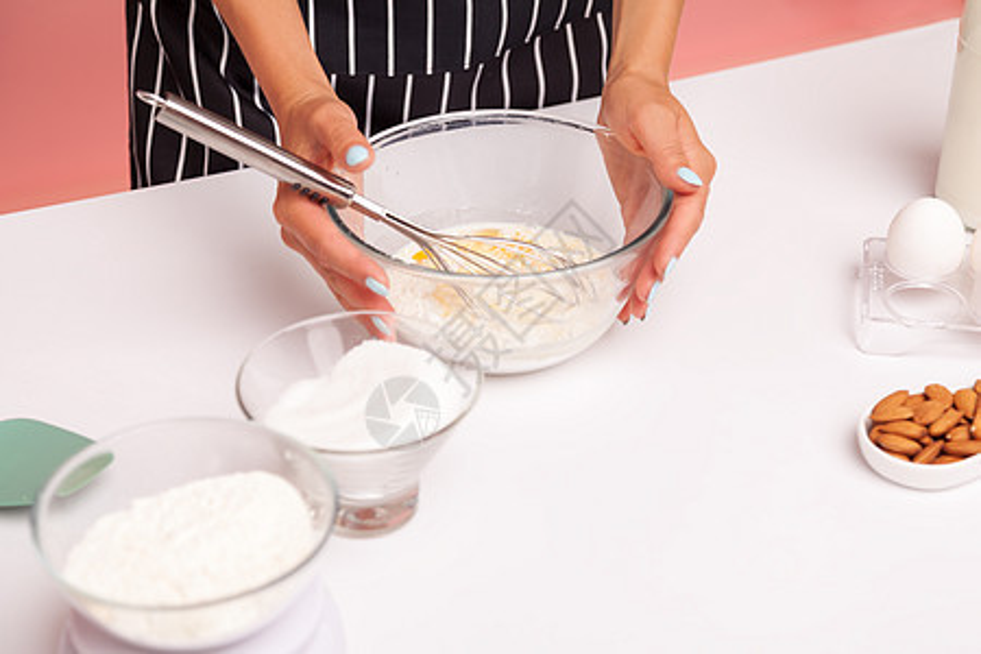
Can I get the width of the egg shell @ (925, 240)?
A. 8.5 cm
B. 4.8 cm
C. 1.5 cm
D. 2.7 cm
B.

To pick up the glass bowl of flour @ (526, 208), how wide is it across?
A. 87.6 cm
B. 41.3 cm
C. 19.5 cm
C.

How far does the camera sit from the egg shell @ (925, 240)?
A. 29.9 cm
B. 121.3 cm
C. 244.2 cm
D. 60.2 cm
B.

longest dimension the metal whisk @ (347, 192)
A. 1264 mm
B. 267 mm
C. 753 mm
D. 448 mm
B.

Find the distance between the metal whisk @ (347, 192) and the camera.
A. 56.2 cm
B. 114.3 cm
B.

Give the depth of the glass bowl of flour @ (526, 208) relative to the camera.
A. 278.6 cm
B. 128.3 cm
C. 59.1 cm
B.

